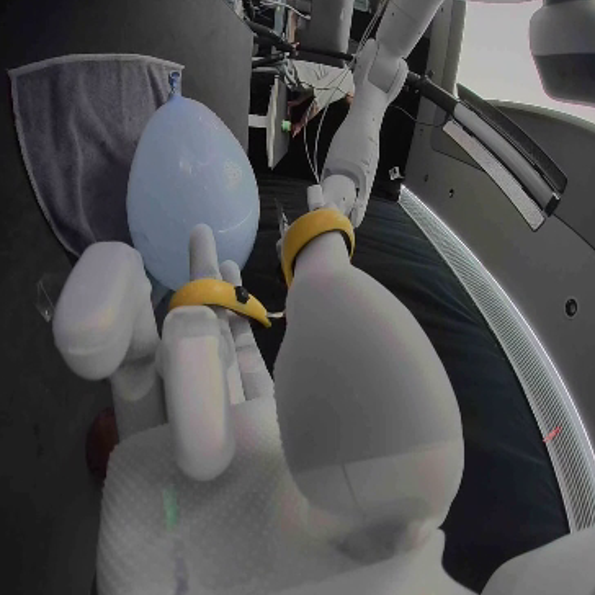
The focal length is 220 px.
The spot at pixel (161, 241) nearer to the lens than the spot at pixel (391, 120)?
A. Yes
B. No
A. Yes
Determine whether the spot at pixel (144, 149) is located at a distance greater than 31 centimetres from the camera.
A. Yes
B. No
B. No
For this image, is the camera closer to the spot at pixel (381, 198) or not, when compared with the spot at pixel (103, 177)?
A. Yes
B. No
B. No
